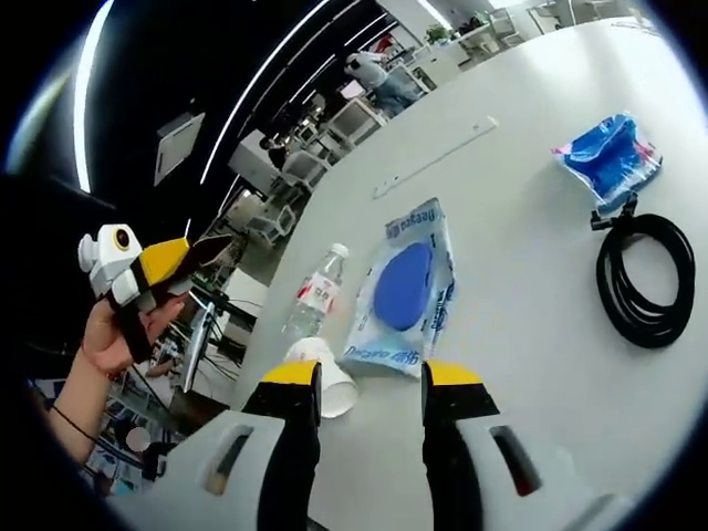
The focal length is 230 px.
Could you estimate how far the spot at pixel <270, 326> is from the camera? Depth: 51.5 cm.
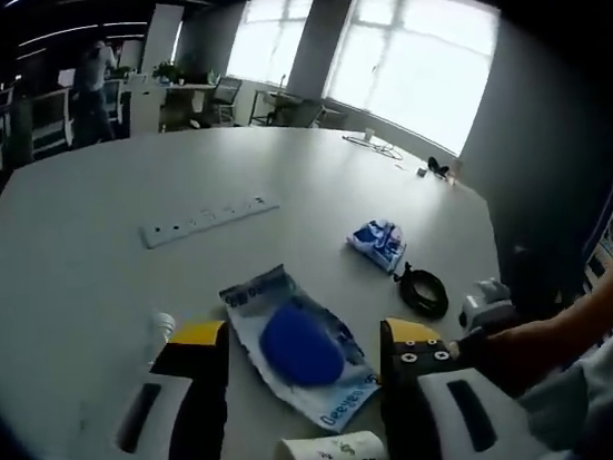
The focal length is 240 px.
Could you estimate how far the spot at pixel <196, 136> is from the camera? Depth: 76.4 cm.
